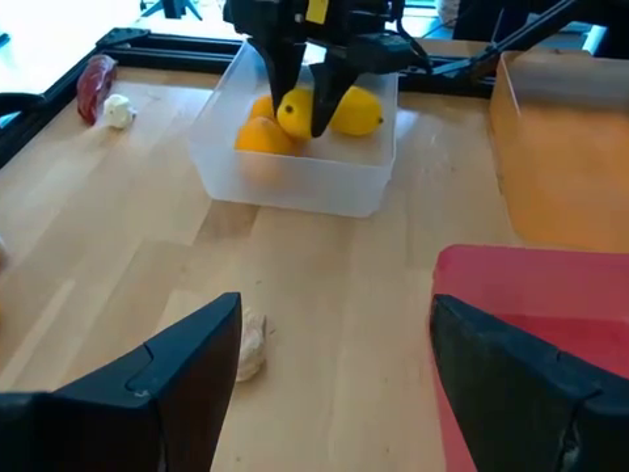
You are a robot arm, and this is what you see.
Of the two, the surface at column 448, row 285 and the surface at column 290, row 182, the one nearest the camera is the surface at column 448, row 285.
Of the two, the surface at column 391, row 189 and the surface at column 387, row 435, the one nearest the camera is the surface at column 387, row 435.
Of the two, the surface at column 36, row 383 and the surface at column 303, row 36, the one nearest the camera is the surface at column 36, row 383.
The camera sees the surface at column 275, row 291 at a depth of 0.343 m.
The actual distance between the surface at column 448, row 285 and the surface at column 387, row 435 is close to 0.113 m.
